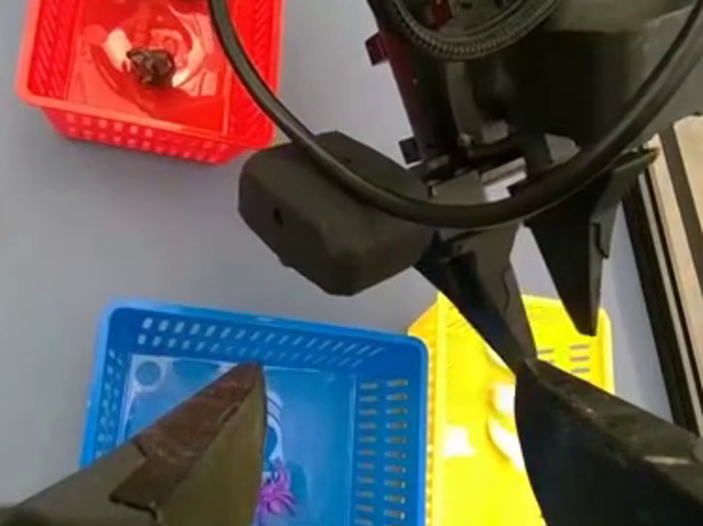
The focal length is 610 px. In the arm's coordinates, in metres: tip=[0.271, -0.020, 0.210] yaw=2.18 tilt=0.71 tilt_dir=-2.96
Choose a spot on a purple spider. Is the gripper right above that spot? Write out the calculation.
Purple spider: pixel (279, 502)
Spot straight below the gripper: (206, 441)
Offset right in the picture ≈ 0.037 m
Offset up in the picture ≈ -0.029 m
Picture right, in the arm's axes = (cos(yaw), sin(yaw)) = (cos(2.18), sin(2.18)) = (-0.572, 0.820)
Picture up, in the arm's axes = (-sin(yaw), cos(yaw)) = (-0.820, -0.572)
Move = offset right × picture right + offset up × picture up = 0.037 × (-0.572, 0.820) + (-0.029) × (-0.820, -0.572) = (0.003, 0.047) m
Goal = tip + move = (0.271, -0.020) + (0.003, 0.047) = (0.274, 0.027) m
Distance to move = √(0.003² + 0.047²) = 0.047 m
Lined up (within 0.02 m)? 0.047 ≥ 0.02, so no
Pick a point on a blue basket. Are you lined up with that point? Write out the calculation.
Blue basket: pixel (344, 446)
Spot straight below the gripper: (206, 441)
Offset right in the picture ≈ 0.075 m
Offset up in the picture ≈ -0.001 m
Picture right, in the arm's axes = (cos(yaw), sin(yaw)) = (cos(2.18), sin(2.18)) = (-0.572, 0.820)
Picture up, in the arm's axes = (-sin(yaw), cos(yaw)) = (-0.820, -0.572)
Move = offset right × picture right + offset up × picture up = 0.075 × (-0.572, 0.820) + (-0.001) × (-0.820, -0.572) = (-0.042, 0.062) m
Goal = tip + move = (0.271, -0.020) + (-0.042, 0.062) = (0.229, 0.042) m
Distance to move = √((-0.042)² + 0.062²) = 0.075 m
Lined up (within 0.02 m)? 0.075 ≥ 0.02, so no
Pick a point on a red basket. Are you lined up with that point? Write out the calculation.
Red basket: pixel (98, 14)
Spot straight below the gripper: (206, 441)
Offset right in the picture ≈ -0.073 m
Offset up in the picture ≈ 0.225 m
Picture right, in the arm's axes = (cos(yaw), sin(yaw)) = (cos(2.18), sin(2.18)) = (-0.572, 0.820)
Picture up, in the arm's axes = (-sin(yaw), cos(yaw)) = (-0.820, -0.572)
Move = offset right × picture right + offset up × picture up = -0.073 × (-0.572, 0.820) + 0.225 × (-0.820, -0.572) = (-0.143, -0.189) m
Goal = tip + move = (0.271, -0.020) + (-0.143, -0.189) = (0.128, -0.209) m
Distance to move = √((-0.143)² + (-0.189)²) = 0.237 m
Lined up (within 0.02 m)? 0.237 ≥ 0.02, so no
